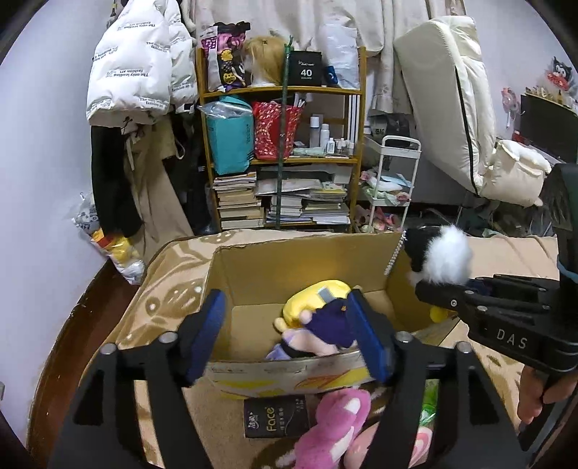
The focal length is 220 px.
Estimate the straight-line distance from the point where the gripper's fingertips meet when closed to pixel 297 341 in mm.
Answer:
99

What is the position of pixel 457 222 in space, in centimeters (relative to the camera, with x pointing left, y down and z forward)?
(-99.8, -7.6, 101.0)

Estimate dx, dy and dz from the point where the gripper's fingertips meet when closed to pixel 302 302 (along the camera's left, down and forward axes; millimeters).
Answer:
(-20, 44, 124)

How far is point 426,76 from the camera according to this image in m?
0.61

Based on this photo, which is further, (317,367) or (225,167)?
(225,167)

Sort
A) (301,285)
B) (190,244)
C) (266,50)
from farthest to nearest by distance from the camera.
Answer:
(266,50)
(190,244)
(301,285)

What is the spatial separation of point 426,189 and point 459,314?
5.054 ft

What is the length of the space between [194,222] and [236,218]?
8.42 inches

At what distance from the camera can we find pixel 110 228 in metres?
0.70

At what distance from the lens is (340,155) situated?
99.0 centimetres

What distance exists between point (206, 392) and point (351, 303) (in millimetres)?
223

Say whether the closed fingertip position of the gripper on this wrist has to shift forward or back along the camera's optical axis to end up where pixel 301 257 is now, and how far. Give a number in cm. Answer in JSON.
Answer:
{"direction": "forward", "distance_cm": 13.9}

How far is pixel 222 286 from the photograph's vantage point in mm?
252

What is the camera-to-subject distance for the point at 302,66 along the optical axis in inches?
28.44

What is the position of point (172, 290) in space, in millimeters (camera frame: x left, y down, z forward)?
(200, 98, 349)

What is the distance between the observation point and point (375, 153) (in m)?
1.01

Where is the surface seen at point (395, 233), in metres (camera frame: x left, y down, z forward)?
(-0.145, -0.002, 0.269)

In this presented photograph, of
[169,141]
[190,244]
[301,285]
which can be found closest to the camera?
[301,285]

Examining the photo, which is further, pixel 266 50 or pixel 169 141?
pixel 169 141

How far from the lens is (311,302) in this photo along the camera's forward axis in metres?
0.25

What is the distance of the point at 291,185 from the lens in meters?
1.04

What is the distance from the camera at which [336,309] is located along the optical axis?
0.20 metres

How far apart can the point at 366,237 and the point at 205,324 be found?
0.23 meters

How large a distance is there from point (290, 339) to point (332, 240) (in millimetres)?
125

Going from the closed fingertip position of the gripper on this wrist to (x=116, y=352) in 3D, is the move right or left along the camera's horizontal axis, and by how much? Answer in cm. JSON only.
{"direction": "left", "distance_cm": 6.1}

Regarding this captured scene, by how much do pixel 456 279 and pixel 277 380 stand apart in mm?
159

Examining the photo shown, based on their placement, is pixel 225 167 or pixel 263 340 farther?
pixel 225 167
